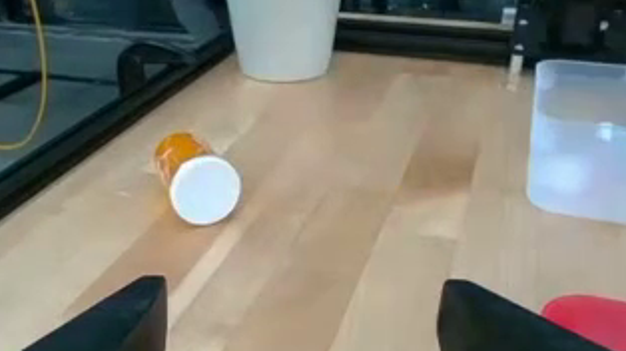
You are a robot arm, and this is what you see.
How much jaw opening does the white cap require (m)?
Around 0.04 m
